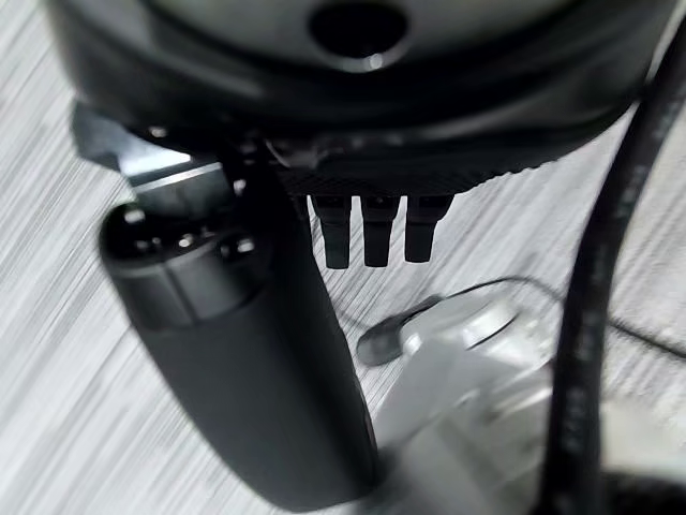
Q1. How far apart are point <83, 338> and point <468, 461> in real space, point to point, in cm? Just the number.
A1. 77.1

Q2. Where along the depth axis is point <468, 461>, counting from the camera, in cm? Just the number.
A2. 12.1

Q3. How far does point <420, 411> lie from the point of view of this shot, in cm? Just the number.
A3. 16.2

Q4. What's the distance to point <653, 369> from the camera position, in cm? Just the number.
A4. 52.2

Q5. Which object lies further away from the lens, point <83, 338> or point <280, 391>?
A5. point <83, 338>

